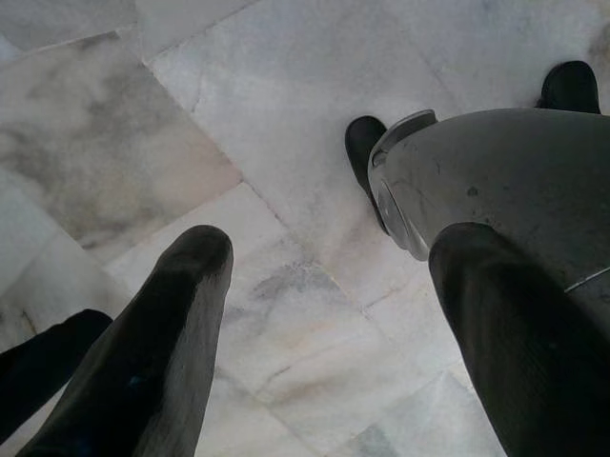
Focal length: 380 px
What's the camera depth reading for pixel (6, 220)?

0.631 meters

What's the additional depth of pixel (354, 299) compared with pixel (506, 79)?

0.100 meters

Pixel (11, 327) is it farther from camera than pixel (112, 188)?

yes

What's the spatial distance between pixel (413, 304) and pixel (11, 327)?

0.725 meters

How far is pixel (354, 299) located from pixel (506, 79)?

0.400 meters

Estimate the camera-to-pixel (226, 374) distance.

0.685 meters

